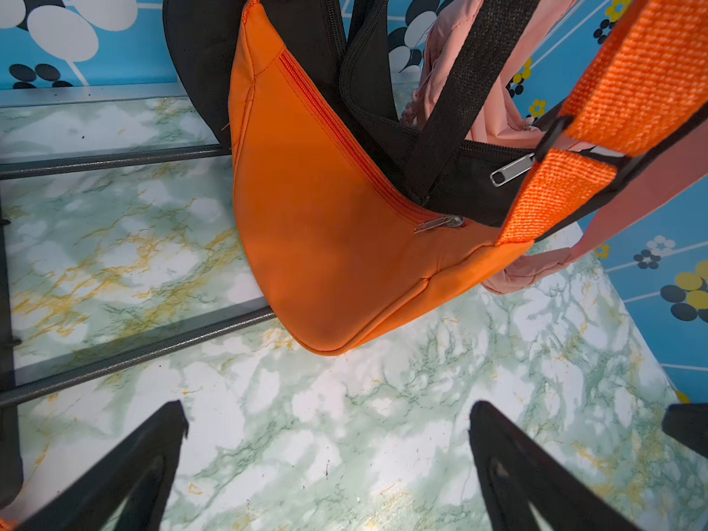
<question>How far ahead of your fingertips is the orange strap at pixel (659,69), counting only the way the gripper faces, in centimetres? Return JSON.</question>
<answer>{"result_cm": 3.2}</answer>
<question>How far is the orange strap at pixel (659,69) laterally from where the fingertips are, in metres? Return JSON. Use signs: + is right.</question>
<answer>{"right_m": 0.093}</answer>
